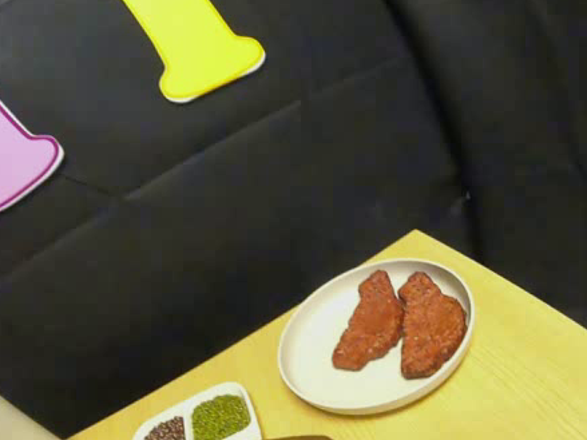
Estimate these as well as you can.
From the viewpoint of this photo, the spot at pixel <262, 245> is 25.4in away.
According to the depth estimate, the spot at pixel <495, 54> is 24.3in from the camera.
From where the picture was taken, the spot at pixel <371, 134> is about 27.4in away.
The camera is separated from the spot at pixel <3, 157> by 18.4in.
